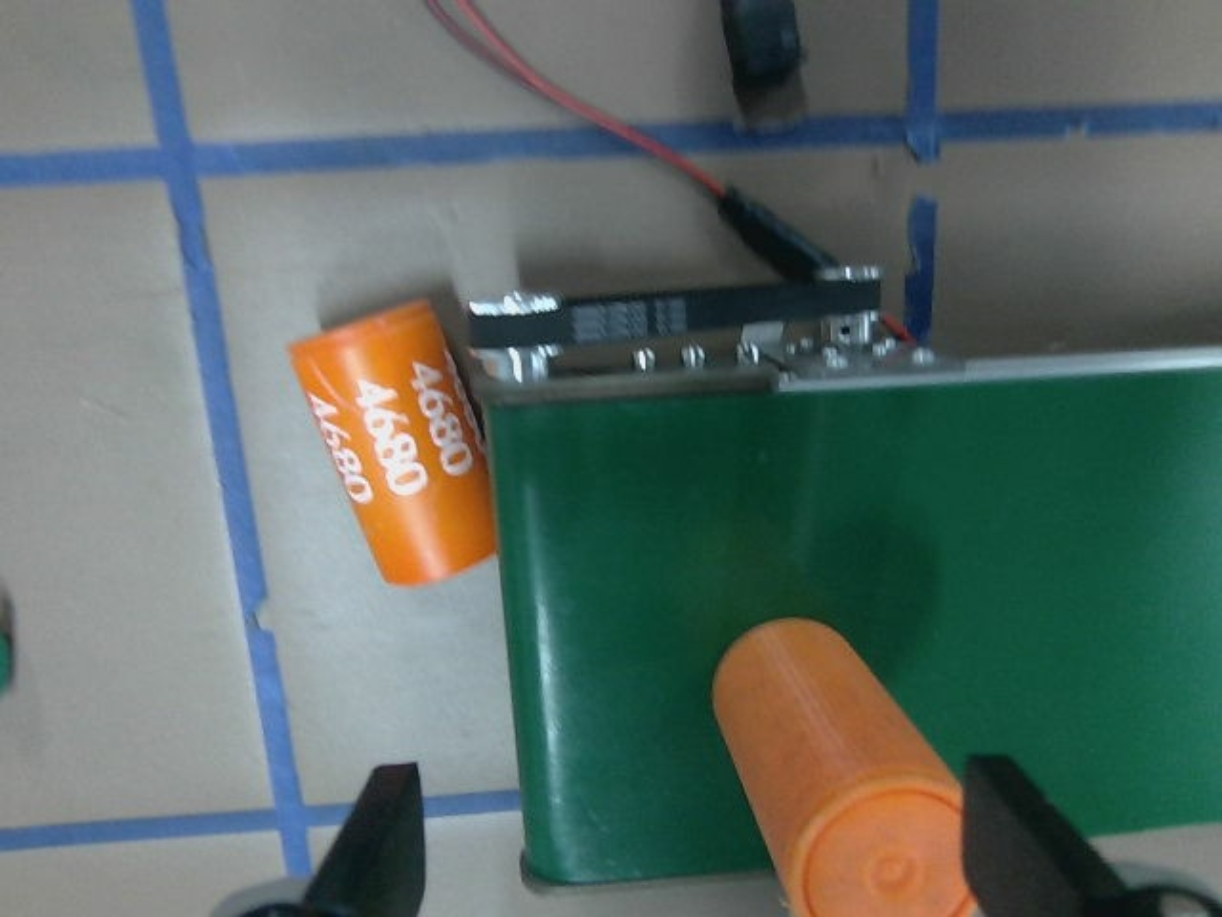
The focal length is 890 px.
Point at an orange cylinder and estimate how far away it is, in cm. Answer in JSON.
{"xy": [854, 801], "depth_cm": 19.4}
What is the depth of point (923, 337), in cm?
31.2
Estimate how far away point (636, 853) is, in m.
0.27
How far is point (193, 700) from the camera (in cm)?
32.8
